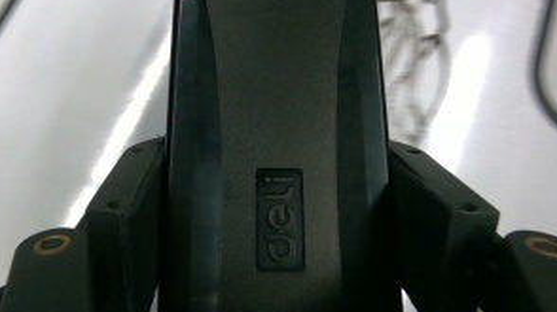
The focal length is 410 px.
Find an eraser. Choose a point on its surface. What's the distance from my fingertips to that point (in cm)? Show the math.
Where the fingertips would meet: pixel (270, 171), depth: about 11.4 cm
Eraser: pixel (273, 173), depth: about 7.9 cm
Ahead = object depth - fingertip depth = 7.9 - 11.4 = -3.5 cm
Right of the fingertips: about -0.2 cm
Down from the fingertips: about -0.2 cm
Distance = sqrt(ahead^2 + right^2 + down^2) = sqrt((-3.5)^2 + (-0.2)^2 + (-0.2)^2) = 3.5 cm
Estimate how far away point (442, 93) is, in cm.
12.3
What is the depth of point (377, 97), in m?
0.084
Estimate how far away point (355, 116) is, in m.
0.083
